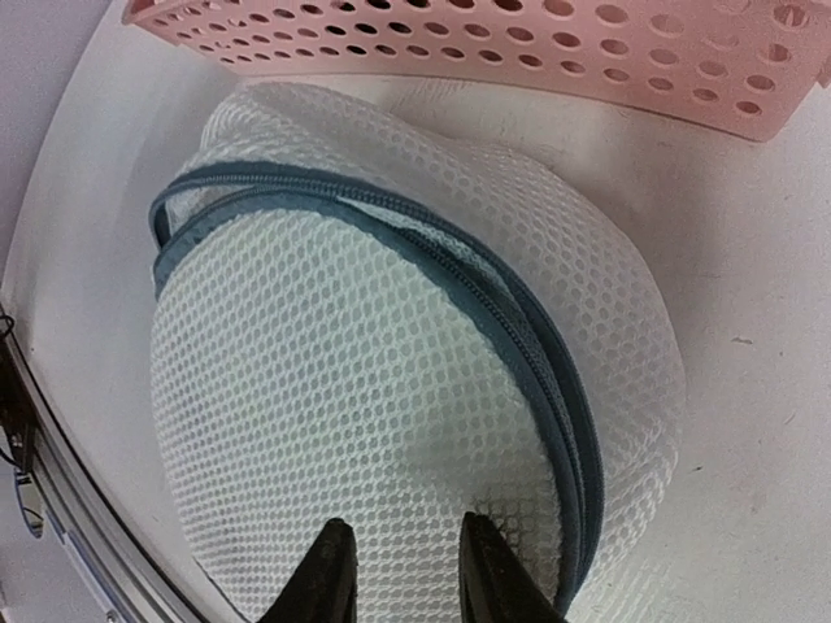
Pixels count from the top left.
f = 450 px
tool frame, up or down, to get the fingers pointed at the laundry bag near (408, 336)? up
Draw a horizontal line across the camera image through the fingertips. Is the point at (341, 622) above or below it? below
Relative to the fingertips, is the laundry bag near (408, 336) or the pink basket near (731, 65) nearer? the laundry bag
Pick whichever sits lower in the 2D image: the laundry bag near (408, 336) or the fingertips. the fingertips
